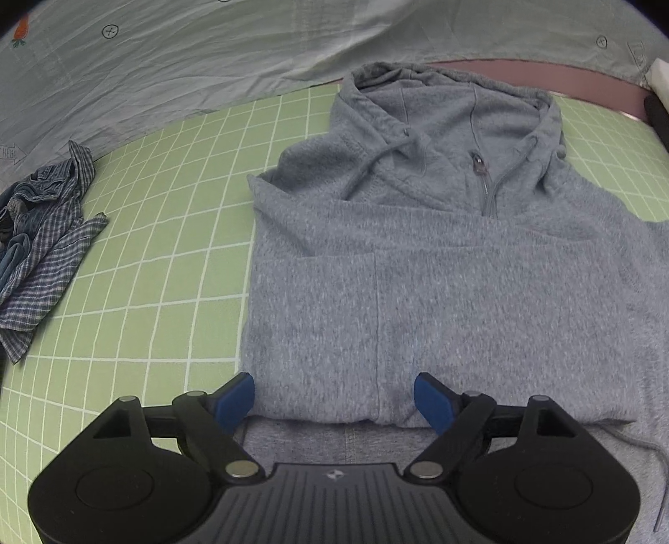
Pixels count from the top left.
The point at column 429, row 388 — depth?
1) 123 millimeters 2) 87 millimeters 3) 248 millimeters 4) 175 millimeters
1) 123 millimeters
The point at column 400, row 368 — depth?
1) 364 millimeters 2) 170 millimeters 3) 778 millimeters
2) 170 millimeters
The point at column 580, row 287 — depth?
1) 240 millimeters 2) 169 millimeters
2) 169 millimeters
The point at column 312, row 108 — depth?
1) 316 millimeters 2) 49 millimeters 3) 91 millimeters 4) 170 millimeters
1) 316 millimeters
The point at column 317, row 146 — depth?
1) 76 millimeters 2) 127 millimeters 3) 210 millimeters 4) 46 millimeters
3) 210 millimeters
